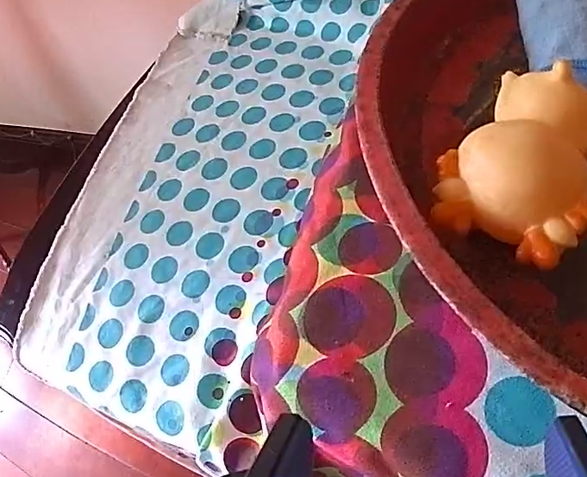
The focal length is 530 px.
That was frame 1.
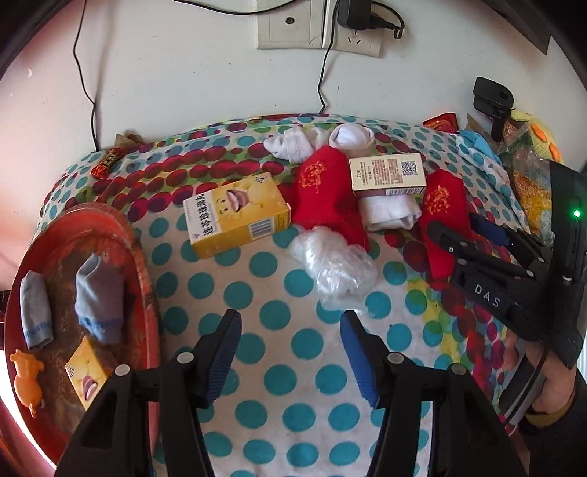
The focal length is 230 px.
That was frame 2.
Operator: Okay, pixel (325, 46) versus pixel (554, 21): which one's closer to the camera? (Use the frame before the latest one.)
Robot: Pixel (554, 21).
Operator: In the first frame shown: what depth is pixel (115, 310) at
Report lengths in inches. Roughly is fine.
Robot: Approximately 16 inches.
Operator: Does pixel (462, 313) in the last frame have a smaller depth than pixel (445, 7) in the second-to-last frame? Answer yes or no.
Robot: Yes.
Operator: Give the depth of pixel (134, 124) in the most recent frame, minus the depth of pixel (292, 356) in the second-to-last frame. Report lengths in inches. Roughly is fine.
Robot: 2 inches.
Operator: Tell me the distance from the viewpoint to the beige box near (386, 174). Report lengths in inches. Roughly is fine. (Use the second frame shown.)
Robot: Approximately 6 inches.
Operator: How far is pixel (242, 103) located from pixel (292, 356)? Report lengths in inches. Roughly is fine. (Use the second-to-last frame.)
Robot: Approximately 14 inches.
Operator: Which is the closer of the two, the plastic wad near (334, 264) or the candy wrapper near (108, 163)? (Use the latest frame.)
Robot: The plastic wad.
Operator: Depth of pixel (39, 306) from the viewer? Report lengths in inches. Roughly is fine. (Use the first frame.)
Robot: Approximately 17 inches.
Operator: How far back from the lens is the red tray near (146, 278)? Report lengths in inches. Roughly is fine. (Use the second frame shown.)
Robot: Approximately 6 inches.
